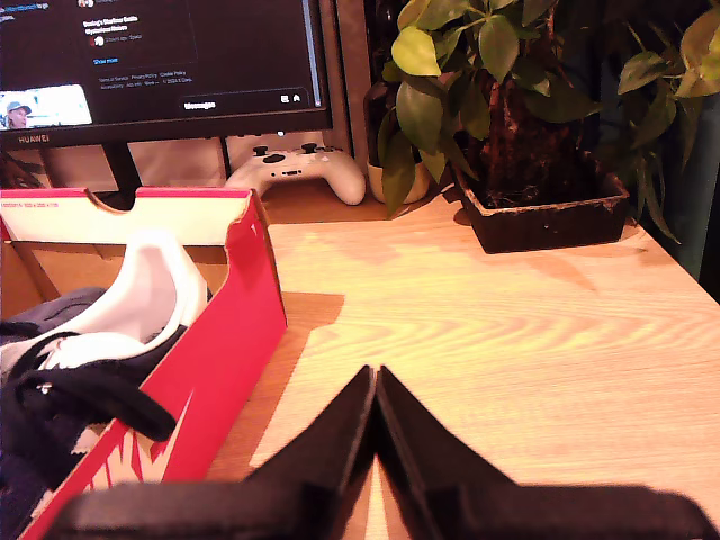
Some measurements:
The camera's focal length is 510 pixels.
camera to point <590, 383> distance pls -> 12.2 inches
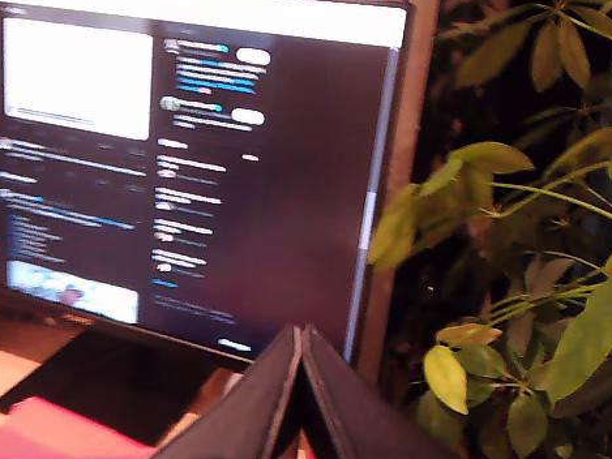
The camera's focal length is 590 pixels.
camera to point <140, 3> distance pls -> 19.4 inches
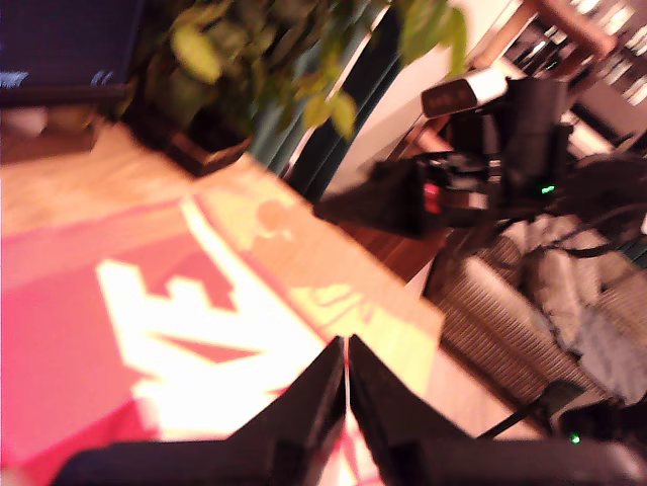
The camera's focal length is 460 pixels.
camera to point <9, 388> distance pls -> 8.4 inches
